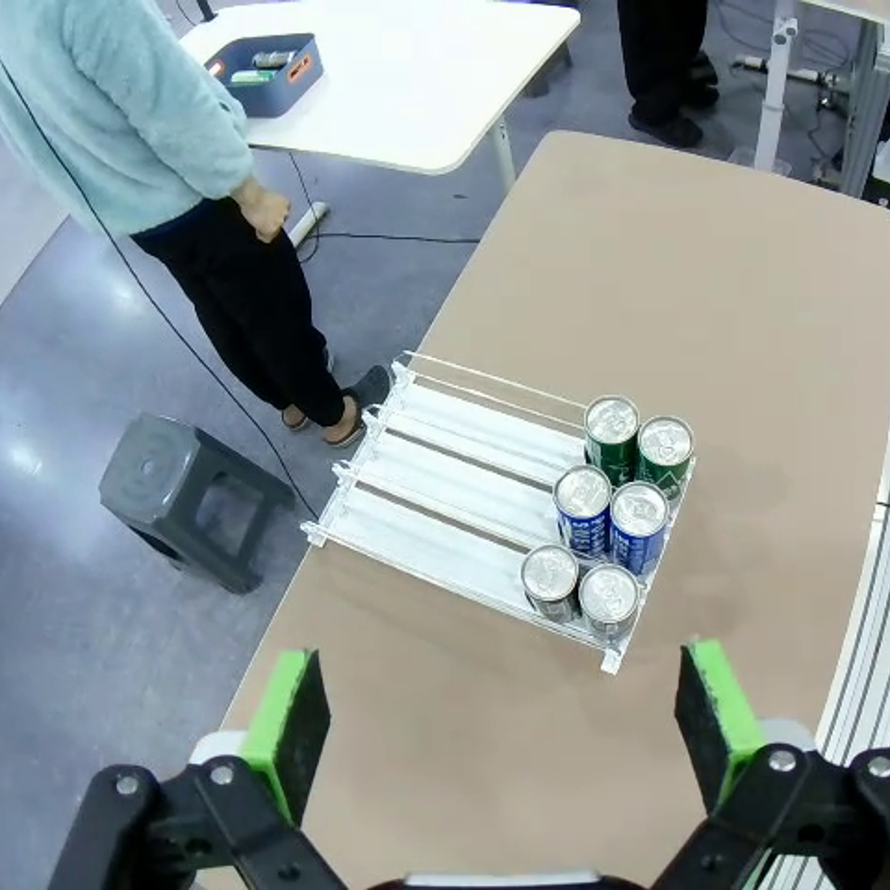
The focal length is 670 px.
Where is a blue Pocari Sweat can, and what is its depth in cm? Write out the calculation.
Position in the image: (584, 490)
Opposite edges: (559, 511), (609, 511)
Size in the image = 609 - 559 = 50 px
Physical size: about 4.4 cm
Distance = focal length * physical size / size in the image = 670 * 4.4 / 50 = 59.0 cm
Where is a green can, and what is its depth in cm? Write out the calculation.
Position in the image: (609, 421)
Opposite edges: (586, 441), (636, 441)
Size in the image = 636 - 586 = 50 px
Physical size: about 4.6 cm
Distance = focal length * physical size / size in the image = 670 * 4.6 / 50 = 61.6 cm
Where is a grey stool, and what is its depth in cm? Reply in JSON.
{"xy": [164, 464], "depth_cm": 142.3}
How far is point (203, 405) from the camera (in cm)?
201.4
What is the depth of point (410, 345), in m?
2.012
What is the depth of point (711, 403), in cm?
76.2
